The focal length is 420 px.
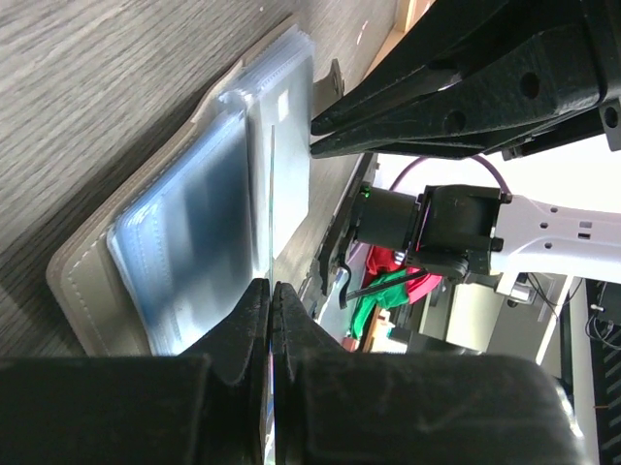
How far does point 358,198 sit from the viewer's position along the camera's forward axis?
1.446 ft

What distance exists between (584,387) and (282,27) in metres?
4.974

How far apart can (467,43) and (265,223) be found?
0.327ft

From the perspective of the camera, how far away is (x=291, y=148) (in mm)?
183

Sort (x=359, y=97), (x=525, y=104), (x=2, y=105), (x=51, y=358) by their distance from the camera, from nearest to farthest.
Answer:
(x=51, y=358)
(x=2, y=105)
(x=525, y=104)
(x=359, y=97)

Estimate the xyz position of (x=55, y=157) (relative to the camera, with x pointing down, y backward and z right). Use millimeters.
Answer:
(-16, -82, -53)

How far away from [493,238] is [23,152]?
1.264 feet

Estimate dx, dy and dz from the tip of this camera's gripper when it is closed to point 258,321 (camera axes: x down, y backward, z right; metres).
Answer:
(0.002, 0.049, 0.003)

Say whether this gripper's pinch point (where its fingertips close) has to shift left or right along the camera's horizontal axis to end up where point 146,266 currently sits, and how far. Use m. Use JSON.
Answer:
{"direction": "left", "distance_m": 0.026}

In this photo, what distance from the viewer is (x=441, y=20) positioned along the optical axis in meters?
0.149

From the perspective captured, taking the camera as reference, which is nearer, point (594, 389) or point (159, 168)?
point (159, 168)

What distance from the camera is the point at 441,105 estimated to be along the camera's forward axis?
0.156m

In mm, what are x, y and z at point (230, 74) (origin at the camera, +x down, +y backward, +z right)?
(-53, -138, -27)

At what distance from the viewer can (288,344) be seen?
0.084 metres

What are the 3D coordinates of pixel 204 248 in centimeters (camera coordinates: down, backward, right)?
(0.5, -13.0, -3.4)

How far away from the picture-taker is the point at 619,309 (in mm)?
905

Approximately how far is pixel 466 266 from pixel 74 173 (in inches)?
14.88

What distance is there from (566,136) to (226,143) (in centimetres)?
12.8

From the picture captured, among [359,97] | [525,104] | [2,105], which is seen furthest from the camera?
[359,97]

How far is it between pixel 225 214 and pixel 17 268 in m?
0.068

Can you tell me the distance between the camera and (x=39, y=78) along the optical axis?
7.4 centimetres

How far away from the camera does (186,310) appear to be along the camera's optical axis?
0.425 feet

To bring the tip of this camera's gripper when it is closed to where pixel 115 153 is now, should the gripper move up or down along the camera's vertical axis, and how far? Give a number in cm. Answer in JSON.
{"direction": "up", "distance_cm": 3.8}

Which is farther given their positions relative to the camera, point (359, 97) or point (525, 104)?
point (359, 97)

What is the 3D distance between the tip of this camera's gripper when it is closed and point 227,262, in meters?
0.017

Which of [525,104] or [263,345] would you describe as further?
[525,104]

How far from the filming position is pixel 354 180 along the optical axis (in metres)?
0.455
